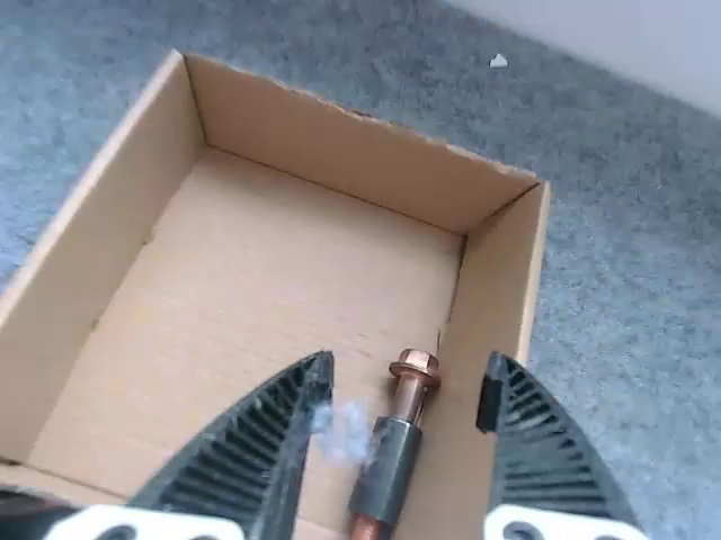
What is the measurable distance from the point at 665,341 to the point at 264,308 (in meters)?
0.177

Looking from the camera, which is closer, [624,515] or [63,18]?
[624,515]

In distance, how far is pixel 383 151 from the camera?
0.713ft

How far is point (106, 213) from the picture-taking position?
19.0cm

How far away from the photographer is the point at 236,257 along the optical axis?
0.228 meters

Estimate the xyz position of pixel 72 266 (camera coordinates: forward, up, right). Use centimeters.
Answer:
(17.9, 0.1, -10.5)

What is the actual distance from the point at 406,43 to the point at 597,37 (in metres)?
0.110

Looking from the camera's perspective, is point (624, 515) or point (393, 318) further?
point (393, 318)

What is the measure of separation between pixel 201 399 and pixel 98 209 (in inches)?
3.17

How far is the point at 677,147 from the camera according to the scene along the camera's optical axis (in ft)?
0.916

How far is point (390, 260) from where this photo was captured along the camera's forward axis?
0.234 metres

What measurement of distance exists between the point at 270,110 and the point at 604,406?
0.618 feet

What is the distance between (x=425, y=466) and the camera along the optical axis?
0.582ft

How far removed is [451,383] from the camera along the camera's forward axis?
0.619 ft

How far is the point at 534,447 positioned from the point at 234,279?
6.31 inches

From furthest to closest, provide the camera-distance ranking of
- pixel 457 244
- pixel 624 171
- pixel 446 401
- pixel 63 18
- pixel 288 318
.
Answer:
pixel 63 18 → pixel 624 171 → pixel 457 244 → pixel 288 318 → pixel 446 401

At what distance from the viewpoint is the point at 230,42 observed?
29.6 cm

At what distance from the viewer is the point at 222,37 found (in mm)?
297

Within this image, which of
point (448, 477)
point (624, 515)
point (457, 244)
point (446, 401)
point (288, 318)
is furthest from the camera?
point (457, 244)

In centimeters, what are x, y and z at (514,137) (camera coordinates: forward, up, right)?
(27.5, 7.2, 7.6)

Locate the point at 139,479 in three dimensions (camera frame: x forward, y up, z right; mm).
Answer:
(184, -76, -84)

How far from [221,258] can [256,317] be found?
1.32 inches
